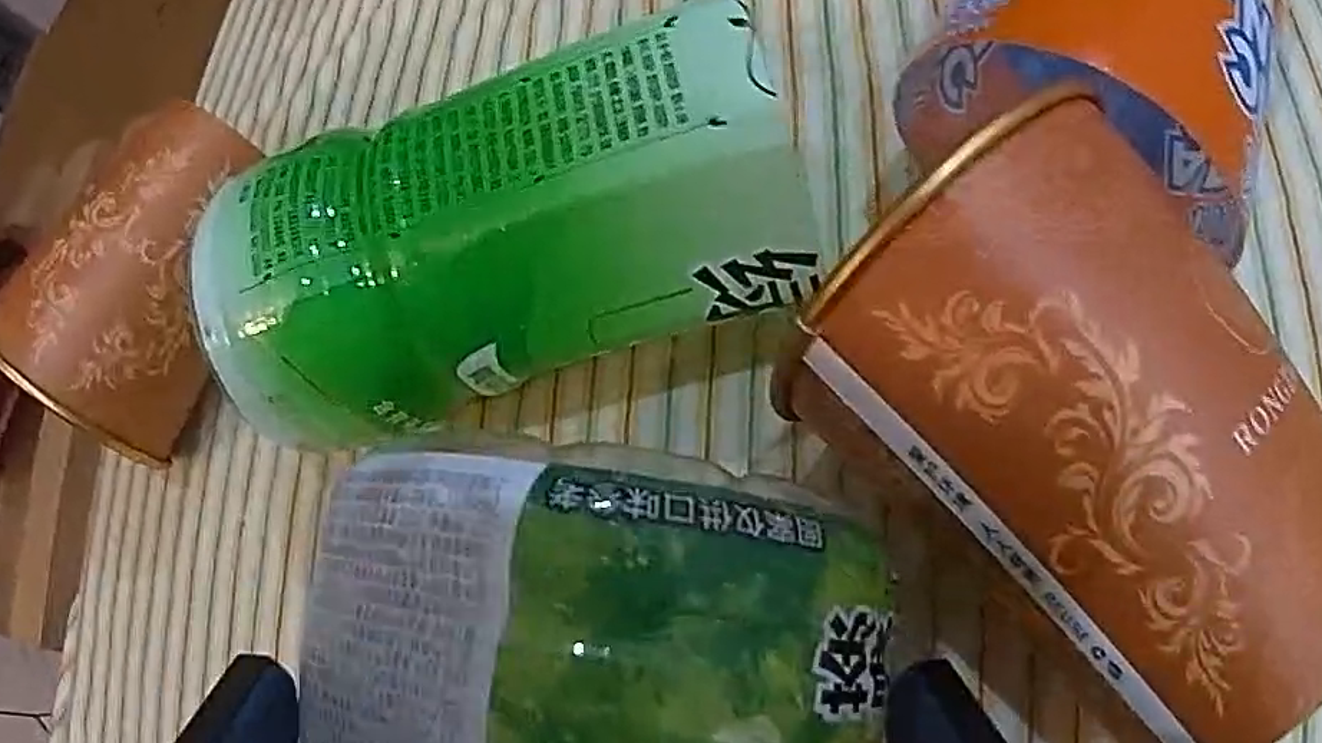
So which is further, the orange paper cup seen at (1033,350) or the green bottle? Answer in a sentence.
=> Comparing the orange paper cup seen at (1033,350) with the green bottle, the object at greater depth is the green bottle.
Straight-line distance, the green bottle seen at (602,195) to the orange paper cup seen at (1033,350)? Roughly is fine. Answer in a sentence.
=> The real-world distance between the green bottle seen at (602,195) and the orange paper cup seen at (1033,350) is approximately 7 cm.
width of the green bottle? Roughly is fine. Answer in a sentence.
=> Side to side, the width of the green bottle is about 5 cm.
